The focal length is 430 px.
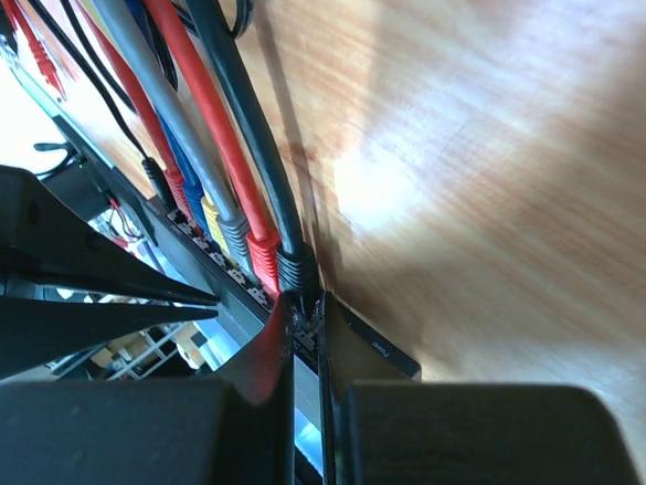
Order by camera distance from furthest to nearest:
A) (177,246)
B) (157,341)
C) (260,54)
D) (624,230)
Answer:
(157,341) → (177,246) → (260,54) → (624,230)

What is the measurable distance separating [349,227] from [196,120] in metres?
0.068

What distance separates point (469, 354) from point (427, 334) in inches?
0.55

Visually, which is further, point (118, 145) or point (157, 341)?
point (157, 341)

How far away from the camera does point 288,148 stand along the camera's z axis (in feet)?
0.369

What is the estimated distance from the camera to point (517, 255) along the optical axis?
0.074 metres

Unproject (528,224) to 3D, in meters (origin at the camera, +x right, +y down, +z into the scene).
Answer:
(0.032, -0.003, 0.068)

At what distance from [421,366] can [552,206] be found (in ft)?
0.277

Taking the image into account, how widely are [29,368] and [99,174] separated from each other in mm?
373

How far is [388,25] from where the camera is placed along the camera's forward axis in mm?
65

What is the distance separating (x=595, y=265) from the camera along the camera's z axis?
0.206 ft

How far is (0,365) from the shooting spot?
0.336ft

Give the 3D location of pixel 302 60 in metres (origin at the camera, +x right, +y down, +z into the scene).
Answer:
(-0.004, -0.037, 0.086)

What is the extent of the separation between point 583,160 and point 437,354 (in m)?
0.077

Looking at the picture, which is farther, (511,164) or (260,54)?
(260,54)

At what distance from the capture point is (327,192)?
0.112m

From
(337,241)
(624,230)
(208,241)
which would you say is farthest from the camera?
(208,241)

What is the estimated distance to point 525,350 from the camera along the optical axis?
0.088 meters

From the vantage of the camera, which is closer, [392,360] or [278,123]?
[278,123]

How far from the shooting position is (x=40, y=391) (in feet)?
0.110

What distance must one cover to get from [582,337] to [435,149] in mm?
41

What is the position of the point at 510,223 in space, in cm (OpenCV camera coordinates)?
(3.1, -0.3, 7.0)

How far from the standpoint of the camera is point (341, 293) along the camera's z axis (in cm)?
14.9
